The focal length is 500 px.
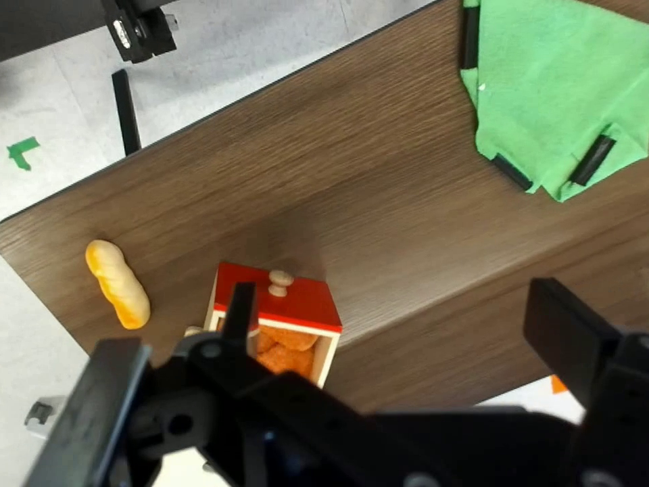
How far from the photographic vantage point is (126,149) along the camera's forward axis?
0.937m

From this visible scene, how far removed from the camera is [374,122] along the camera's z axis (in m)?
0.446

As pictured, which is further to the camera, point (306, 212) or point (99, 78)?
point (99, 78)

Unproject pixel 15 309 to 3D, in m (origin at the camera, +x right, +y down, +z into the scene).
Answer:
(-0.801, 0.171, 1.269)

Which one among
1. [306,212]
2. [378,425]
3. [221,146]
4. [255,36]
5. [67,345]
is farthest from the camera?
[67,345]

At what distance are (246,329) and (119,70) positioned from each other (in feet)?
3.578

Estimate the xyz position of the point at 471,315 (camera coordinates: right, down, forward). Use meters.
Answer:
(0.162, 0.080, 0.551)

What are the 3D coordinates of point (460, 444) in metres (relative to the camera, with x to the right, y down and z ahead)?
(0.024, 0.035, 0.087)

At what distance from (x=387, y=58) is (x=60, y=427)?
397 millimetres

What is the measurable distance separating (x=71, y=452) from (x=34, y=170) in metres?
1.239

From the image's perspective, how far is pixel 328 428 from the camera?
0.082 metres

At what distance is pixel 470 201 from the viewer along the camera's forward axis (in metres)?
0.489

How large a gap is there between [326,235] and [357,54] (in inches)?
6.69

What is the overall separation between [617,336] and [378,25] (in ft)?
3.423

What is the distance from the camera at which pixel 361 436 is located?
0.257ft

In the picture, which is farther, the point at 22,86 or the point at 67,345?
the point at 67,345

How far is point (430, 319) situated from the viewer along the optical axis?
549mm

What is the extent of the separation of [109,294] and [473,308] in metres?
0.379

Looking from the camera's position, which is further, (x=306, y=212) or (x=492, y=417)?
(x=306, y=212)

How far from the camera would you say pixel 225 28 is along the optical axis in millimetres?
1030

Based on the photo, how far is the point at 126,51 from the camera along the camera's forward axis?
0.367m

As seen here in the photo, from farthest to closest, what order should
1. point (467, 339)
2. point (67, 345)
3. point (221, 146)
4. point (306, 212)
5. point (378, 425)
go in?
point (67, 345)
point (467, 339)
point (306, 212)
point (221, 146)
point (378, 425)

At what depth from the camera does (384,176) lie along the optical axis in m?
0.470
